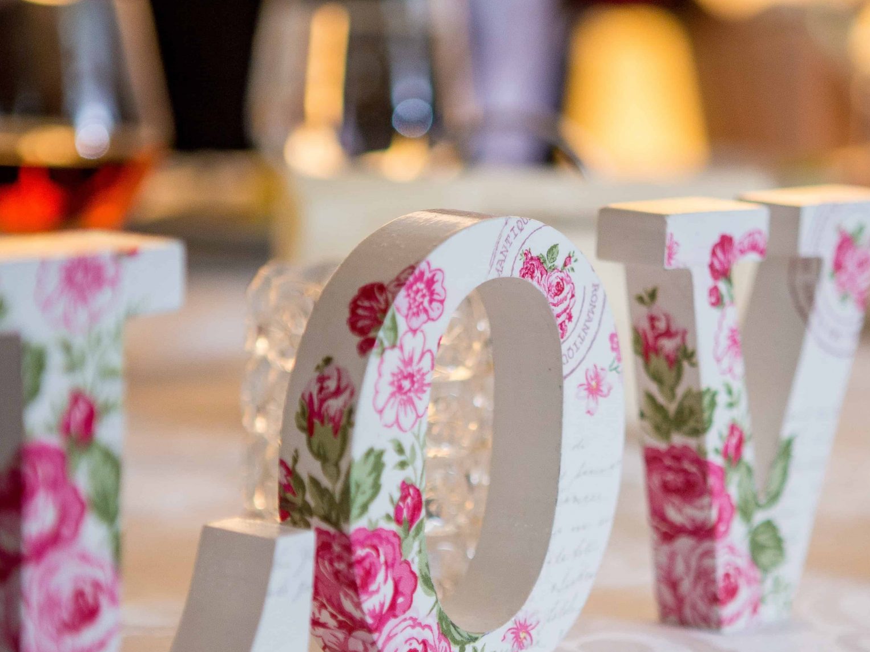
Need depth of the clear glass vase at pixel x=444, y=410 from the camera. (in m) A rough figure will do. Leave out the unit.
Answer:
0.59
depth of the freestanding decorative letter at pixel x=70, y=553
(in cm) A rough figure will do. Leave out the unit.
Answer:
45
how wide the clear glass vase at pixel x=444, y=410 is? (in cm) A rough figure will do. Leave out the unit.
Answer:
8
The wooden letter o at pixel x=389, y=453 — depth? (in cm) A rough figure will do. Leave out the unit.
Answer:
49
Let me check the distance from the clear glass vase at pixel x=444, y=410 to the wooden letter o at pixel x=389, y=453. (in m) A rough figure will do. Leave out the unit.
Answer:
0.09
